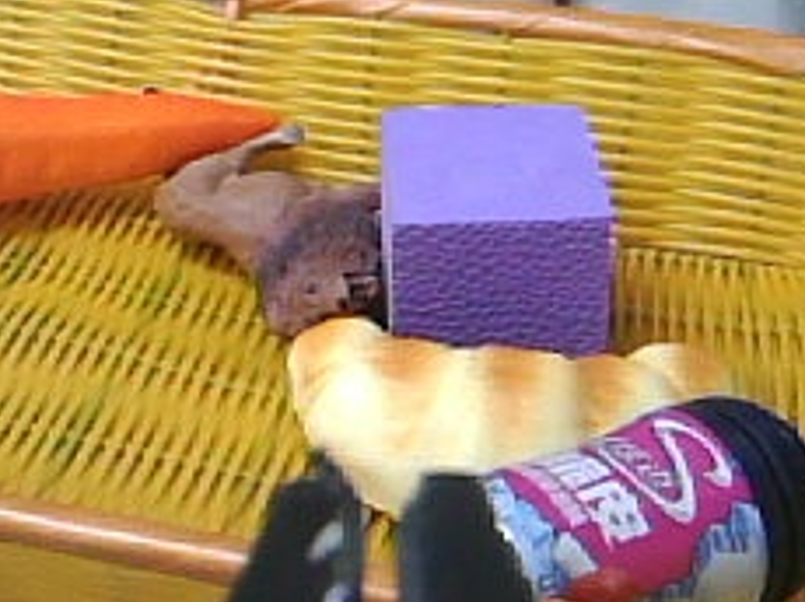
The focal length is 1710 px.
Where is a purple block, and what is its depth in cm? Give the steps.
Position in the image: (498, 194)
Opposite edges: (383, 231), (614, 231)
Size in the image = 614 - 383 = 231 px
Real size ≈ 6.0 cm
Depth = focal length · real size / size in the image = 1710 · 6.0 / 231 = 44.4 cm
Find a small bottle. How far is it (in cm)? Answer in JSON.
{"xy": [684, 516], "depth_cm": 35.9}
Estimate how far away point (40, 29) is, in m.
0.585
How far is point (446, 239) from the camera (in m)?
0.445
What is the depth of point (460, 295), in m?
0.453
